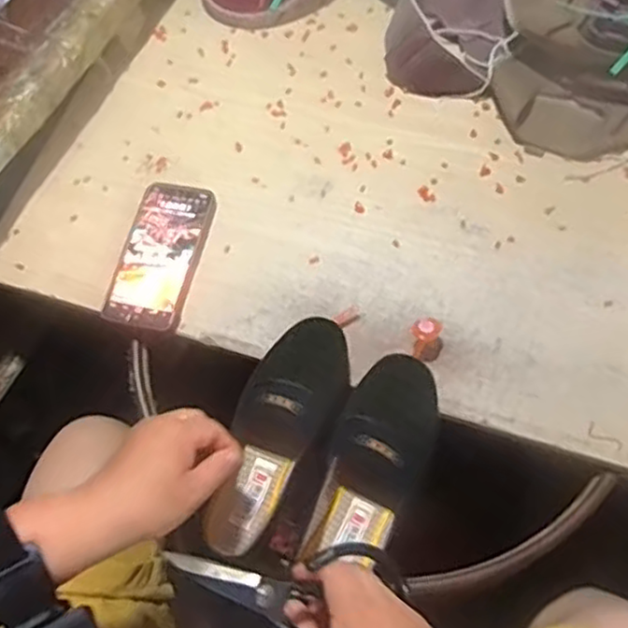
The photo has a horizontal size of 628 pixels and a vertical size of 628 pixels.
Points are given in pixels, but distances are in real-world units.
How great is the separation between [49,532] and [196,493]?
101 mm

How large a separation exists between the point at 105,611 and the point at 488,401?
0.397 metres

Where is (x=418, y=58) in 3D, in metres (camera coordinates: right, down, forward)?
(0.115, -0.282, 0.750)

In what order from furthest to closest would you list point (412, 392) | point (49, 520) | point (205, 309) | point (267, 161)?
1. point (267, 161)
2. point (205, 309)
3. point (412, 392)
4. point (49, 520)

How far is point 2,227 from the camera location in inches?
29.59

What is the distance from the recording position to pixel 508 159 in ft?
2.434

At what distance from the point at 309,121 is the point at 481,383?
355 millimetres

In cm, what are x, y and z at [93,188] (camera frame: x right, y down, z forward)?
(-24.8, -14.2, 75.8)

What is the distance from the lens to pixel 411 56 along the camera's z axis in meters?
0.749

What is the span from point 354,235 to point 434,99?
0.201 metres

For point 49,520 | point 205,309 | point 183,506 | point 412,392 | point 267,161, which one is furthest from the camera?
point 267,161

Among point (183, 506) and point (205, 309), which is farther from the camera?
point (205, 309)

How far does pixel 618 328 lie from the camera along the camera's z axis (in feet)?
2.159

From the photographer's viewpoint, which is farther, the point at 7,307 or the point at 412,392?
the point at 7,307

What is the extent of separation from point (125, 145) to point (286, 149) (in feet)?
0.618

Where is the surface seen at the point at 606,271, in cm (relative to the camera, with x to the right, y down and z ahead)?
(28.9, -4.2, 68.6)

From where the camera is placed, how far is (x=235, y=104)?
802mm

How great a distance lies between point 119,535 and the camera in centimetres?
44.7

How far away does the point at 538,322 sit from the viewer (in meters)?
0.663

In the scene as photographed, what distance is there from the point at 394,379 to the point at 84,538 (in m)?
0.293

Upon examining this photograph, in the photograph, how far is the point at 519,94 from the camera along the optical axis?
30.10 inches

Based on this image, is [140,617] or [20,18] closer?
[140,617]

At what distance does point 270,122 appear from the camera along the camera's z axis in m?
0.784
